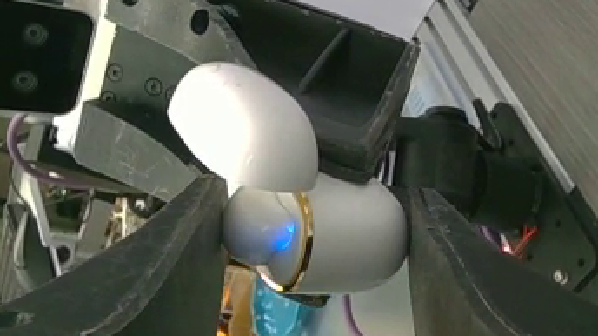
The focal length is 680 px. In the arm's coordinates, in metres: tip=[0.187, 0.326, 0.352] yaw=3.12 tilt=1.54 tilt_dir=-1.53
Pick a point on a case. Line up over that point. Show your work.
Case: at (353, 234)
Spot straight below the gripper: (316, 198)
Error right in the picture ≈ 0.014 m
Error up in the picture ≈ -0.016 m
Picture right, in the arm's axes = (cos(yaw), sin(yaw)) = (cos(3.12), sin(3.12)) = (-1.000, 0.022)
Picture up, in the arm's axes = (-sin(yaw), cos(yaw)) = (-0.022, -1.000)
Move = error right × picture right + error up × picture up = 0.014 × (-1.000, 0.022) + (-0.016) × (-0.022, -1.000) = (-0.014, 0.016) m
Target = tip + move = (0.187, 0.326) + (-0.014, 0.016) = (0.173, 0.342) m
Length of the move = √((-0.014)² + 0.016²) = 0.021 m
Lined up before the move (within 0.02 m)? 0.021 ≥ 0.02, so no
